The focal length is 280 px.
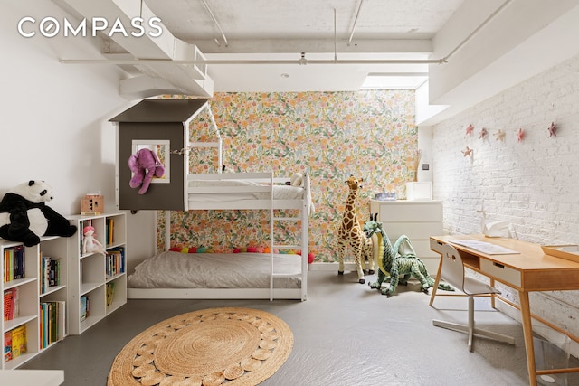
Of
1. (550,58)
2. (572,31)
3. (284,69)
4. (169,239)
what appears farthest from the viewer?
(169,239)

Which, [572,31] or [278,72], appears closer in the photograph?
[572,31]

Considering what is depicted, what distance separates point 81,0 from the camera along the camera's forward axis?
2139 mm

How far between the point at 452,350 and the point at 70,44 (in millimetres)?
4802

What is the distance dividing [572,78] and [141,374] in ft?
14.2

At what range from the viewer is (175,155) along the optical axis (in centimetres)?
338

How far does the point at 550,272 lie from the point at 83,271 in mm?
4290

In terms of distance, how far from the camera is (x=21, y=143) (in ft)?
8.20

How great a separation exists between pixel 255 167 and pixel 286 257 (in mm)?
1611

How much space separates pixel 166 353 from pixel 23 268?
54.0 inches

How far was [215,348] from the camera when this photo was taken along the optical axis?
248cm

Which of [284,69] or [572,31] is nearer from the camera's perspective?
[572,31]

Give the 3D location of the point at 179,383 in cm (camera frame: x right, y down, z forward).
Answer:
(-79, 137, 204)

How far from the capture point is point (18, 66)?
2.48 metres

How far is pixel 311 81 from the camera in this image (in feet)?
14.5

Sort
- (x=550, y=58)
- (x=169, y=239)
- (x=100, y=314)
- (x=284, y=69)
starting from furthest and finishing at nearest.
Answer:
(x=169, y=239) > (x=284, y=69) > (x=100, y=314) > (x=550, y=58)

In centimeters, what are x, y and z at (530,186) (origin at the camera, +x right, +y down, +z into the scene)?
(252, -7, 297)

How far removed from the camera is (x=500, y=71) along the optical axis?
2.79 meters

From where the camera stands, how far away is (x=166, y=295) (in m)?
3.60

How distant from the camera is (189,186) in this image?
350 centimetres

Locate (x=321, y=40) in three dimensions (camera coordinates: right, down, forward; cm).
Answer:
(41, -193, 358)

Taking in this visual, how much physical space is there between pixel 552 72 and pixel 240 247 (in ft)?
14.7

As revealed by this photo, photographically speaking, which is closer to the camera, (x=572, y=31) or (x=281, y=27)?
(x=572, y=31)
